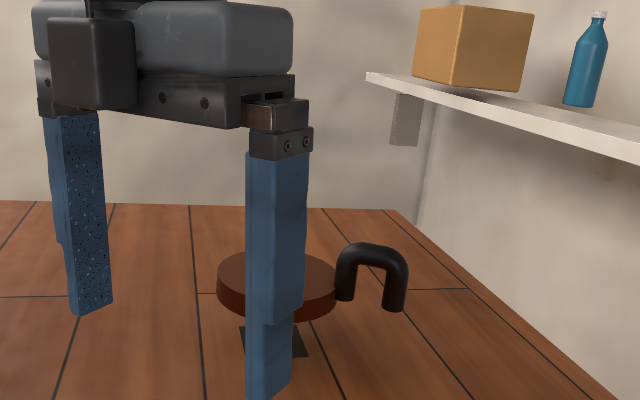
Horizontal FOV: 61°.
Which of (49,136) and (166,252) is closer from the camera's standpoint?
(49,136)

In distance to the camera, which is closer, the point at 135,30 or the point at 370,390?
the point at 135,30

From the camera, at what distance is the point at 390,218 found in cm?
82.4

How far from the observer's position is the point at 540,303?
192.6 centimetres

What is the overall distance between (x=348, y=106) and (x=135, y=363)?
7.498 feet

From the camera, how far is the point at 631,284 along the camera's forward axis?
5.092 feet

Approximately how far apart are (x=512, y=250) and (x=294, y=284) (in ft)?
6.568

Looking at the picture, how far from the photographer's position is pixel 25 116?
2.264m

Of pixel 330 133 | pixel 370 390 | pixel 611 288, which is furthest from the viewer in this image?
pixel 330 133

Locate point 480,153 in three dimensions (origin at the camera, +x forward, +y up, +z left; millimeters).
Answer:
(2324, 200, -691)

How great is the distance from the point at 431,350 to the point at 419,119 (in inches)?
76.99

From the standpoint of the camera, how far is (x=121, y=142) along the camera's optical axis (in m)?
2.393

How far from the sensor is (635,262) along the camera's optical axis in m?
1.541

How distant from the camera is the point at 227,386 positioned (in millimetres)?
396

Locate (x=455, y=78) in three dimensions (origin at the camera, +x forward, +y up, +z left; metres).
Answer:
(1.524, 0.343, -0.383)

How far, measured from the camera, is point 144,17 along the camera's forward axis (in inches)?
8.65

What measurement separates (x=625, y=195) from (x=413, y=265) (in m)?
1.215

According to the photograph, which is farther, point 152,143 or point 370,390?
point 152,143

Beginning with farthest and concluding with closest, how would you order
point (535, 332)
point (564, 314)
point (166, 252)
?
point (564, 314), point (166, 252), point (535, 332)

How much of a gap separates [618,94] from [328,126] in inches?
51.60

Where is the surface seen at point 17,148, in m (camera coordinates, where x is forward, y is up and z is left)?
(2.294, 0.219, 1.286)

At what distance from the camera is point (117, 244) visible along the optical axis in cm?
62.0

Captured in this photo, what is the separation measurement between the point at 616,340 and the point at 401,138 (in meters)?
1.141
